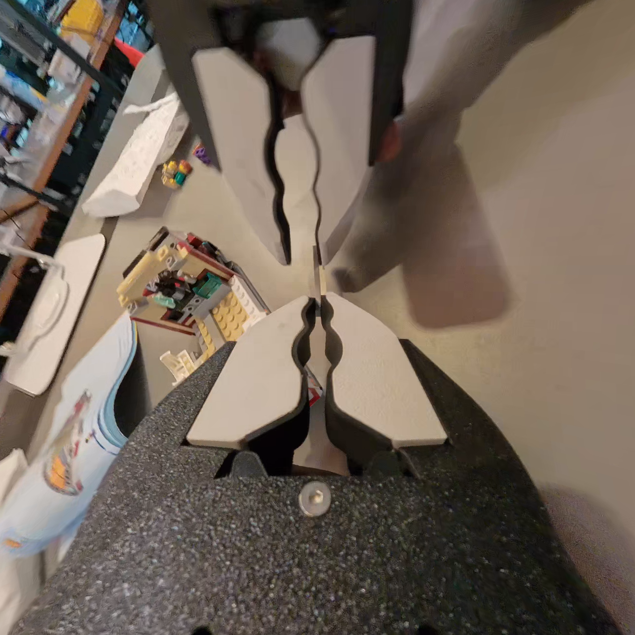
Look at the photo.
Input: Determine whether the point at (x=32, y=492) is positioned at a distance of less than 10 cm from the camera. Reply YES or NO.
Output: NO
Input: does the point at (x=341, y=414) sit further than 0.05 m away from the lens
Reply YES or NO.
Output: YES
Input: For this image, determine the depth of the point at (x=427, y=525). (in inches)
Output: Around 1.8 in.
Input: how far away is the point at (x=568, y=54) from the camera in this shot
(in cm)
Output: Close to 15.1 cm.
